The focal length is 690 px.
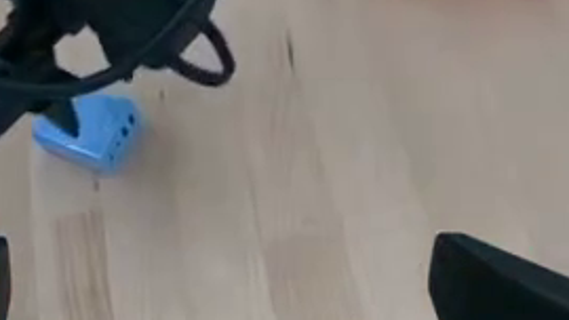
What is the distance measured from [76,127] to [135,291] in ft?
0.344

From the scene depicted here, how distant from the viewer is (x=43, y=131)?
42.6 cm

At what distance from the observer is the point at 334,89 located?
0.441m

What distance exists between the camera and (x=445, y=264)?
0.357 ft

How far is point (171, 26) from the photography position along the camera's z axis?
11.62 inches

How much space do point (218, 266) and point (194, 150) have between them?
77 millimetres

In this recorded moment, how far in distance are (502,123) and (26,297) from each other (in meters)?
0.302

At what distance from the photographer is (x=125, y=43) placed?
304 millimetres

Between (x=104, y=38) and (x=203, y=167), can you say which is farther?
(x=203, y=167)

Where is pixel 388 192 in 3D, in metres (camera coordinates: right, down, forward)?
(0.058, 0.019, 0.412)

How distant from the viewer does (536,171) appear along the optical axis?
1.346ft

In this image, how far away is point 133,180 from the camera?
427 mm

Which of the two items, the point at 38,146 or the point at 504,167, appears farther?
the point at 38,146

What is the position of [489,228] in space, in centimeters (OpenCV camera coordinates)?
(11.0, 3.7, 40.0)

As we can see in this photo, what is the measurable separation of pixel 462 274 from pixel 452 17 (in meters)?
0.376

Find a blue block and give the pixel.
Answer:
[89, 129]

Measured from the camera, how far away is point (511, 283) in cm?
9.2

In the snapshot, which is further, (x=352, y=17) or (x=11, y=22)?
(x=352, y=17)
